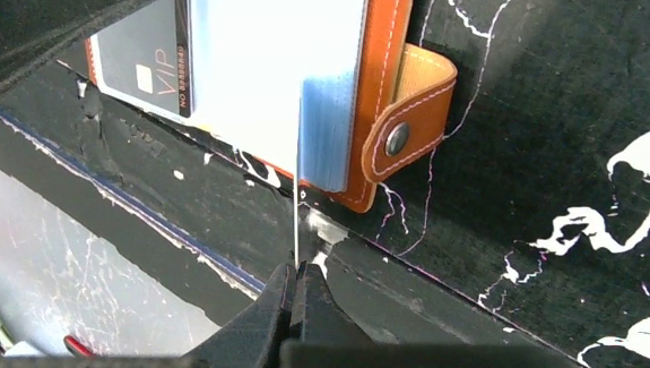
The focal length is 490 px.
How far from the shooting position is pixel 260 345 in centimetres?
8.2

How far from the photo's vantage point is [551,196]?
0.15 metres

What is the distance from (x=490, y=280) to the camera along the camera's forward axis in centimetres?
17.5

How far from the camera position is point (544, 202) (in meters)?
0.15

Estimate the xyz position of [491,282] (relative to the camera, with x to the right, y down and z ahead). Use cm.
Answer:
(6.0, 3.6, 17.5)

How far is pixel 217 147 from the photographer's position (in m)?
0.22

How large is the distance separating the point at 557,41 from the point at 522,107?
20mm

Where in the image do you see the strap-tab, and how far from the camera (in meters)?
(409, 109), 0.125 meters

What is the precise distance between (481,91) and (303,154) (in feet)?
0.20

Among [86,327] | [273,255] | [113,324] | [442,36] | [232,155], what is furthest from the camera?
[86,327]

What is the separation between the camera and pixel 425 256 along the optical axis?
0.19 metres

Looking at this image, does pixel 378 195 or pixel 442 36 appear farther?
pixel 378 195

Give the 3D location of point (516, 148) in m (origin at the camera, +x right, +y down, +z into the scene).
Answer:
(0.058, -0.010, 0.149)

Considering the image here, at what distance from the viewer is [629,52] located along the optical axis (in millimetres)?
123

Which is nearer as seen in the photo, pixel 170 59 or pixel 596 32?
pixel 596 32

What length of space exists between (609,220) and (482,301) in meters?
0.06

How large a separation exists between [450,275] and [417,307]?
27 mm

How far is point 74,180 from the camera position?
318 mm
